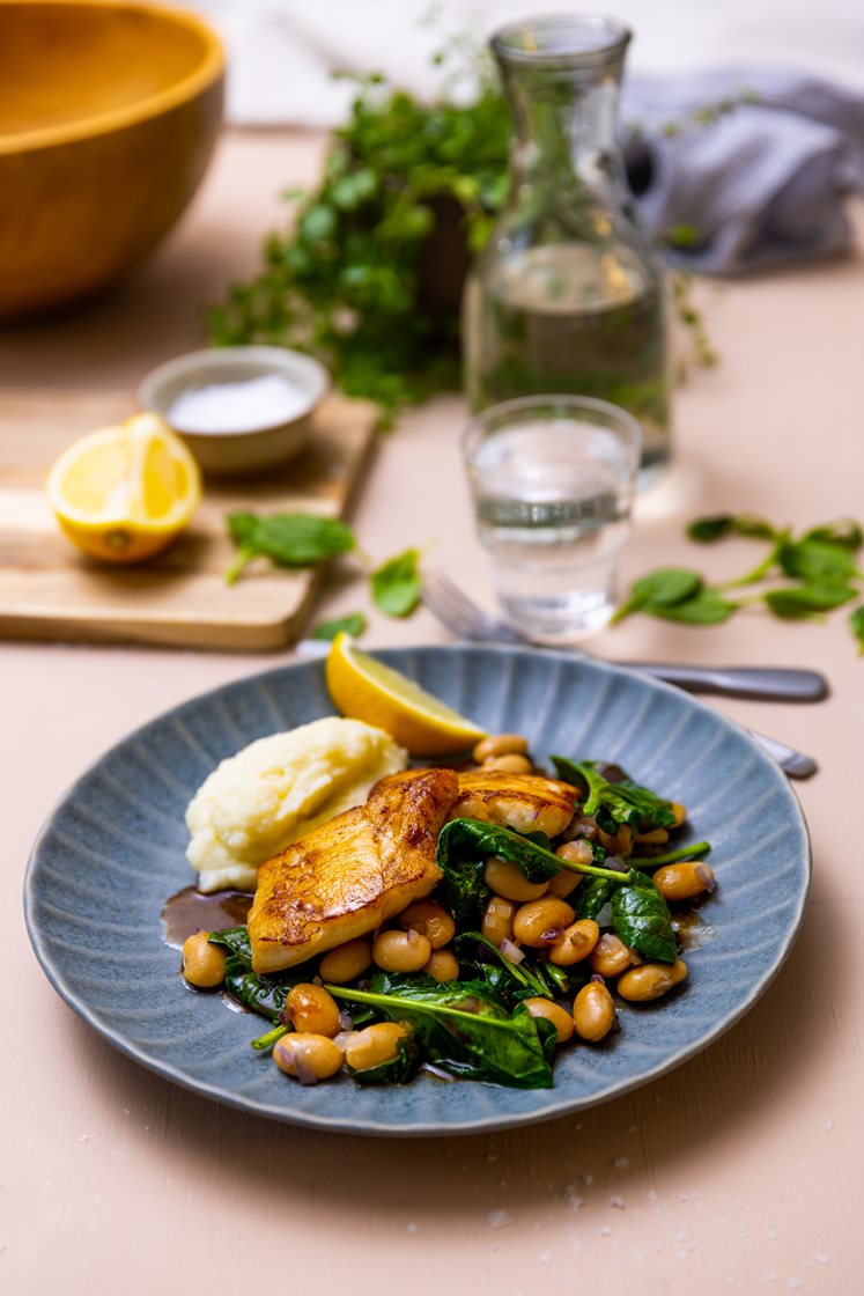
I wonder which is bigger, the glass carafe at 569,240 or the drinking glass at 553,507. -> glass carafe
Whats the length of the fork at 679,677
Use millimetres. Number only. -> 173
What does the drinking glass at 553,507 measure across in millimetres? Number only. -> 69
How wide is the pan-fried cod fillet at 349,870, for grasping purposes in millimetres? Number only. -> 40
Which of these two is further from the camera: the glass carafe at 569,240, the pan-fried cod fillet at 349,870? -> glass carafe
